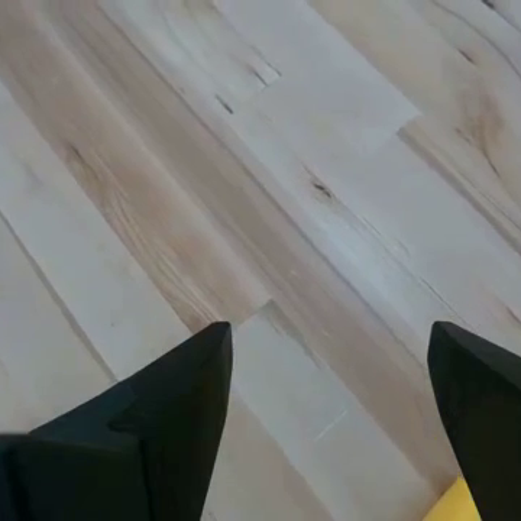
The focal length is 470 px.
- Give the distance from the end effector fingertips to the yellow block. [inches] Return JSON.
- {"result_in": 5.4}
